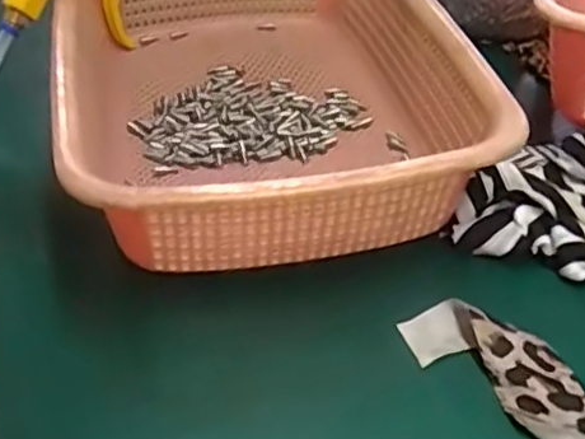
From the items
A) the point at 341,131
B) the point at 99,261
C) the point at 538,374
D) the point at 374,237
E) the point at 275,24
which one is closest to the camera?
the point at 538,374

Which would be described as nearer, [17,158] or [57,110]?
[57,110]

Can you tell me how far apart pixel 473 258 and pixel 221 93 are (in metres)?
0.197

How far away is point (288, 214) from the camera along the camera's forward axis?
0.319 metres

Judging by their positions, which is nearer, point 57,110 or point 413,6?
point 57,110

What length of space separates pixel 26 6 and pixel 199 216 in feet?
0.701

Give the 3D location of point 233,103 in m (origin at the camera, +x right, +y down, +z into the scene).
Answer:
(-0.038, -0.074, 0.458)

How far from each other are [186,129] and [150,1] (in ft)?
0.433

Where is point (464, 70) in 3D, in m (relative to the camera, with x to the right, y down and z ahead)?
(0.090, -0.078, 0.378)

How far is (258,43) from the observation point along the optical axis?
1.748ft

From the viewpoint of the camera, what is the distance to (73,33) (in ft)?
1.295

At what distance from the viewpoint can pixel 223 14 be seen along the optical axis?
1.749ft

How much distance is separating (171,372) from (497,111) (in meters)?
0.246

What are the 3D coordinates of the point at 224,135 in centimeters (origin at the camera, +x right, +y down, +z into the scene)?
(-4.1, -5.0, 42.5)

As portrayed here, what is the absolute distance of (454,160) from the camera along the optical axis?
0.308 m

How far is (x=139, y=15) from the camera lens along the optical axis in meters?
0.513

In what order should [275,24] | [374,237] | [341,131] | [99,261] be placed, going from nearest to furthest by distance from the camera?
[374,237] → [99,261] → [341,131] → [275,24]

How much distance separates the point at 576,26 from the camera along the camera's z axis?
36.7cm

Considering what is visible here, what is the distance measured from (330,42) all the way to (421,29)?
0.398 ft

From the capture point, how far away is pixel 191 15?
53.0cm

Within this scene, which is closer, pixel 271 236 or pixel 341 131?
pixel 271 236

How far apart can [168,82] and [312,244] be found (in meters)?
0.240

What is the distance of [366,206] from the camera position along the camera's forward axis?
0.327 metres
